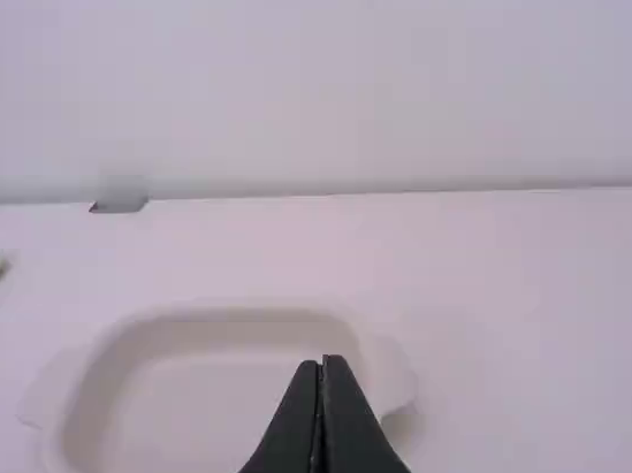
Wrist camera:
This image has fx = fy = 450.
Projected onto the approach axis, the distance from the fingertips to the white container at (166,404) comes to 15.4 cm.
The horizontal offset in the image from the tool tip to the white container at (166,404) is 10.9 cm left.
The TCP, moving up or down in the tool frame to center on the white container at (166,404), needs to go 18.2 cm down.
